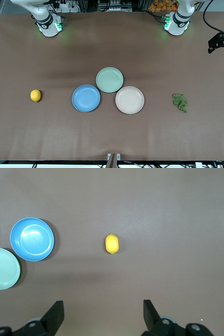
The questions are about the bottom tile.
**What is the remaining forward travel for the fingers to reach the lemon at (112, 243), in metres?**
0.419 m

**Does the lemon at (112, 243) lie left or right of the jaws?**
right

